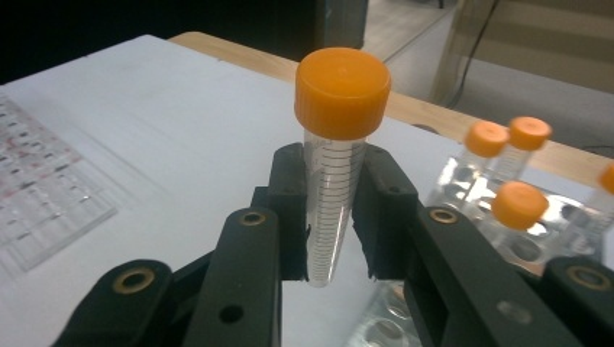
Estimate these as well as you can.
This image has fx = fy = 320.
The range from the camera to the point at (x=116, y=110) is 42 centimetres.
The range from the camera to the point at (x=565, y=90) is 187 centimetres.
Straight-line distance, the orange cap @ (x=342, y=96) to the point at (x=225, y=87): 44 centimetres.
